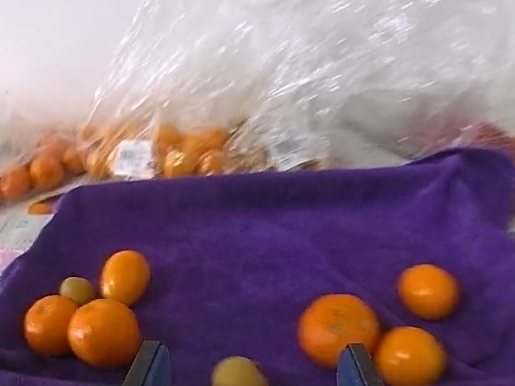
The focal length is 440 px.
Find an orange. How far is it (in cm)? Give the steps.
Location: (335, 321)
Edges: (300, 344), (374, 312)
Size in pixels = sqrt((374 - 300)**2 + (344 - 312)**2) = 81 px
Real size ~ 4.3 cm
Distance from the camera = focal length * real size / size in pixels = 440 * 4.3 / 81 = 23.4 cm
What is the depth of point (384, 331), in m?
0.24
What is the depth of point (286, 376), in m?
0.23
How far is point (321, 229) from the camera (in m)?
0.33
